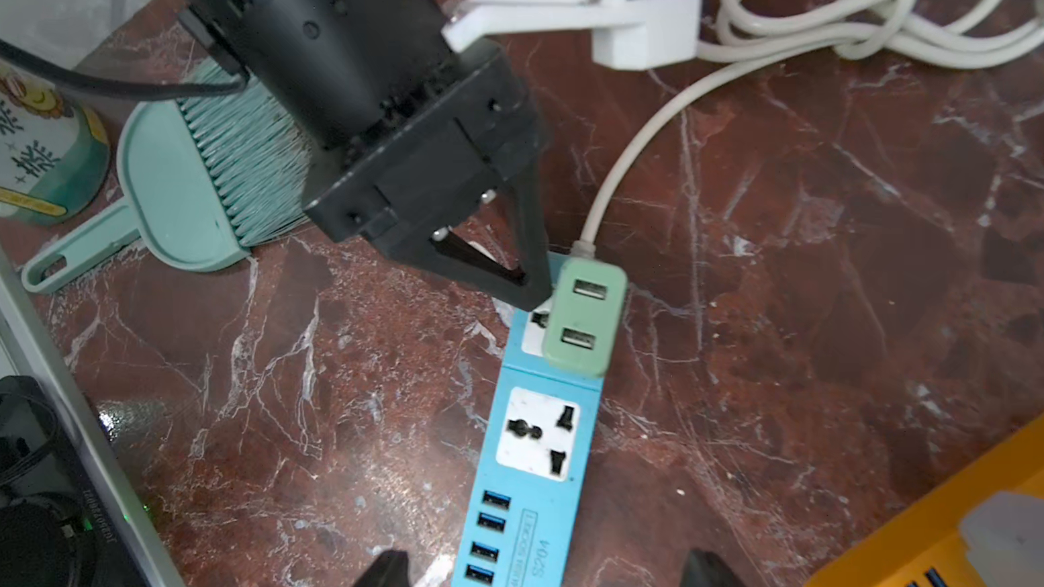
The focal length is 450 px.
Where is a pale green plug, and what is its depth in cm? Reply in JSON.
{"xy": [583, 317], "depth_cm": 17.0}
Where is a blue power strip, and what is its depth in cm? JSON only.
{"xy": [536, 464], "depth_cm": 20.9}
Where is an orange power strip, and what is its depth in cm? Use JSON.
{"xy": [928, 569], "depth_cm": 18.7}
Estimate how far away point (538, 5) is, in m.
0.14
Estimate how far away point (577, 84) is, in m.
0.27
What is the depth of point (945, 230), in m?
0.23
